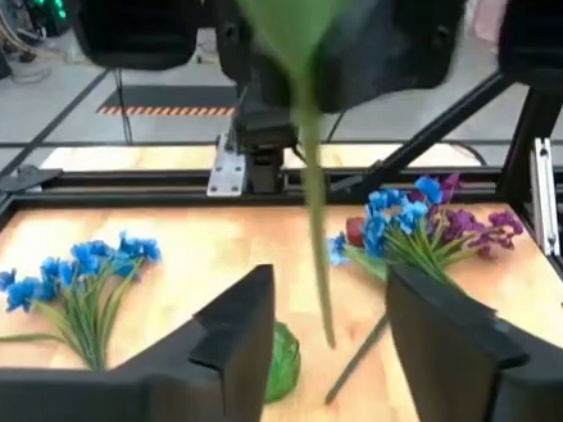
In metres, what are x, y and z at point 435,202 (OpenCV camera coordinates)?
(0.195, -0.011, 0.521)

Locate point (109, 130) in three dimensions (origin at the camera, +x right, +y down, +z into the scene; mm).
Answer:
(-1141, -536, 2792)

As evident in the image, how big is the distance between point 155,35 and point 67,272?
39.8cm

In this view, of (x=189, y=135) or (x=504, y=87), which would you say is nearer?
(x=504, y=87)

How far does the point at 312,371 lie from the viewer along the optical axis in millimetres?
398

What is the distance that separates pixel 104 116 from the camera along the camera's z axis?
117.12 inches

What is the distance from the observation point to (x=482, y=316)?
2.89 inches

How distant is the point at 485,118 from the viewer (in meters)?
2.71

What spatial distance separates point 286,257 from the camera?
52.6cm

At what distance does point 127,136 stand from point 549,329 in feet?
8.78

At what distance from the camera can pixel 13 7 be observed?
4.12 m

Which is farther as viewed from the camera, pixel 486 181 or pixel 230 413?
pixel 486 181

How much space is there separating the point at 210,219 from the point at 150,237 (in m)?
0.10

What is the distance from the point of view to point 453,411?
70 millimetres

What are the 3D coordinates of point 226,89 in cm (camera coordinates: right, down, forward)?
(-43.5, -96.3, 331.5)

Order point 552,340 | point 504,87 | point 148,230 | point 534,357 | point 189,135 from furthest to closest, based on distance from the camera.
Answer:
point 189,135 > point 148,230 > point 504,87 > point 552,340 > point 534,357

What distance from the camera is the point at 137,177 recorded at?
2.121 feet

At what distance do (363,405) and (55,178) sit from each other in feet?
1.82

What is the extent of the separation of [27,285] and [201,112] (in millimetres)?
2669

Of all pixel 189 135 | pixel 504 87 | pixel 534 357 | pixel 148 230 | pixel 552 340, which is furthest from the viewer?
pixel 189 135

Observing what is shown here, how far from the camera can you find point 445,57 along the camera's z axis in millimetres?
124

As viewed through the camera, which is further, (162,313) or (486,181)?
(486,181)

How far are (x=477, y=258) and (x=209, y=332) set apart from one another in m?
0.52
